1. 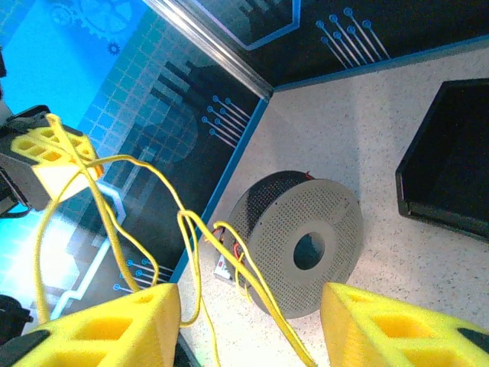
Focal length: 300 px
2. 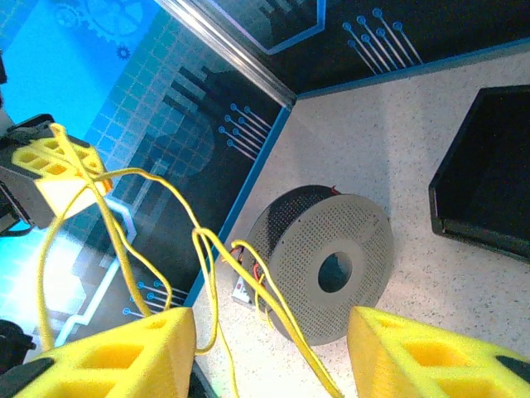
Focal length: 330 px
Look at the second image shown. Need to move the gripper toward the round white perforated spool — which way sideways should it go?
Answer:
right
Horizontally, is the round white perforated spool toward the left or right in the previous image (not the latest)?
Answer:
right
